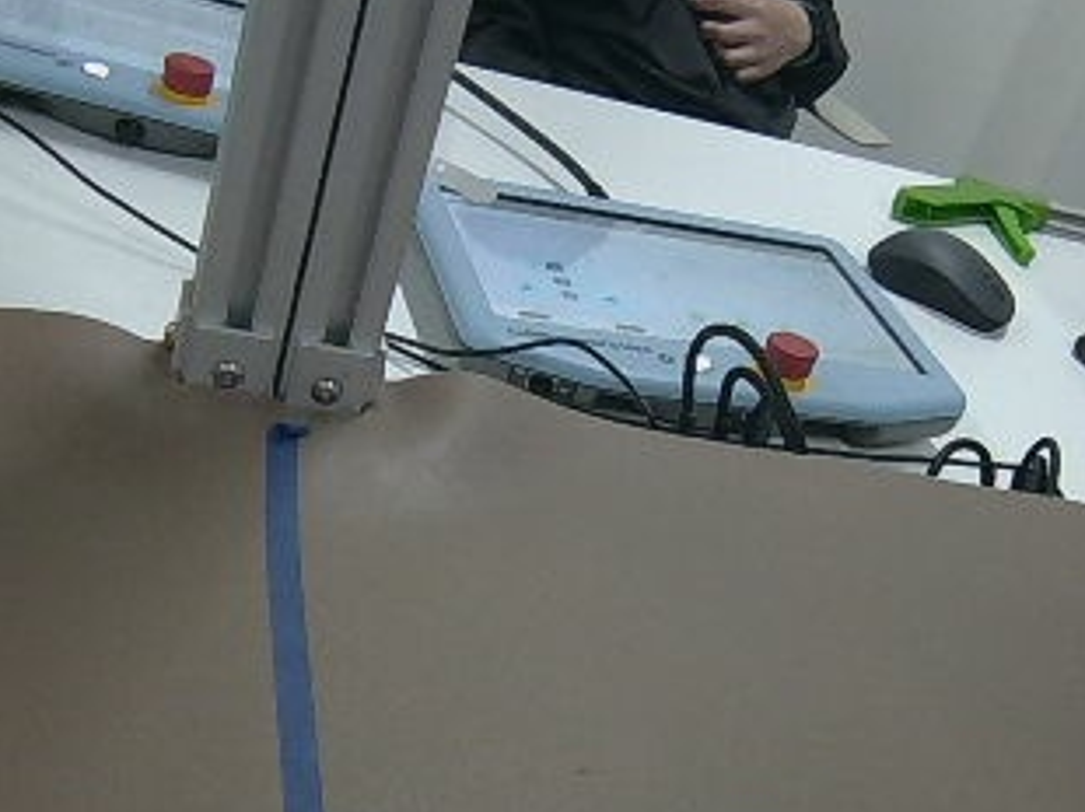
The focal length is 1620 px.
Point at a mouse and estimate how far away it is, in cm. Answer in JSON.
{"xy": [918, 264], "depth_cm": 111.2}
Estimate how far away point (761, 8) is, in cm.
168.2
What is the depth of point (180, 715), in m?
0.419
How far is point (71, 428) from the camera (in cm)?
50.6
